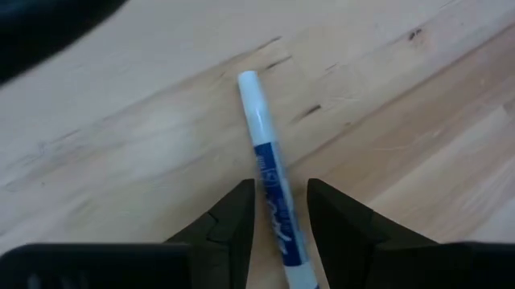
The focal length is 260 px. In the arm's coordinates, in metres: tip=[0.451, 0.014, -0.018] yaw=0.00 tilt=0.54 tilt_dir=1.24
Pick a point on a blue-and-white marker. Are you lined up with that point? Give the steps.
Blue-and-white marker: at (269, 193)
Where the gripper would land: (283, 192)
Gap right in the image ≈ -0.009 m
Gap up in the image ≈ 0.000 m
Image right, in the arm's axes = (cos(yaw), sin(yaw)) = (cos(0.00), sin(0.00)) = (1.000, 0.000)
Image up, in the arm's axes = (-sin(yaw), cos(yaw)) = (0.000, 1.000)
Move = gap right × image right + gap up × image up = -0.009 × (1.000, 0.000) + 0.000 × (0.000, 1.000) = (-0.009, 0.000) m
Goal = tip + move = (0.451, 0.014) + (-0.009, 0.000) = (0.442, 0.014) m
Length of the move = √((-0.009)² + 0.000²) = 0.009 m
Lined up (within 0.02 m)? 0.009 < 0.02, so yes
